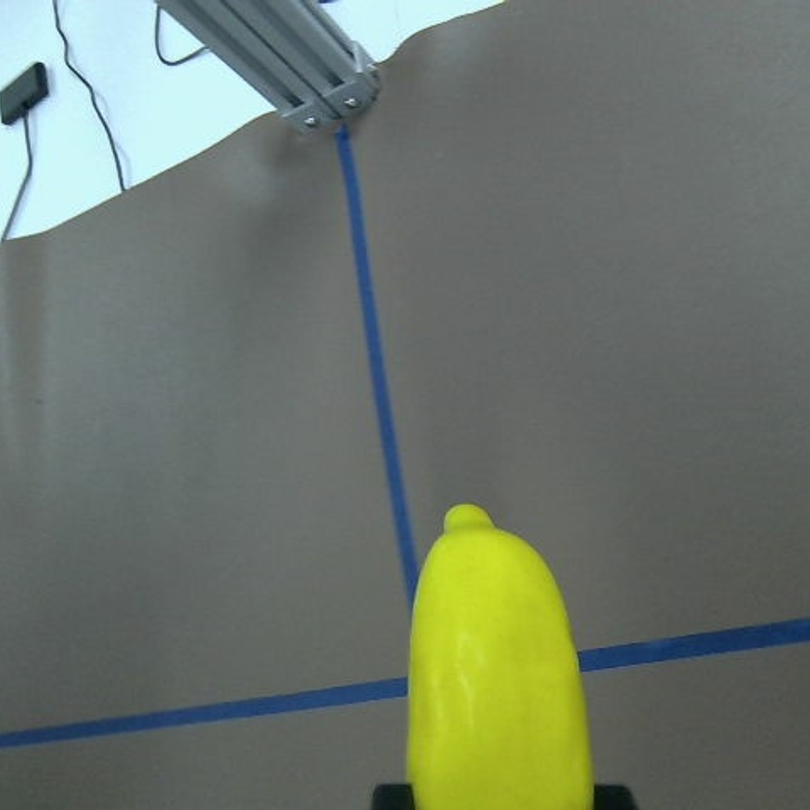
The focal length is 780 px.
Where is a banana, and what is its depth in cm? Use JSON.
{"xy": [495, 691], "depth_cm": 13.8}
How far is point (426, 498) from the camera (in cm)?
44.5
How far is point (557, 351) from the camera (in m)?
0.429
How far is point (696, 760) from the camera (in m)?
0.355
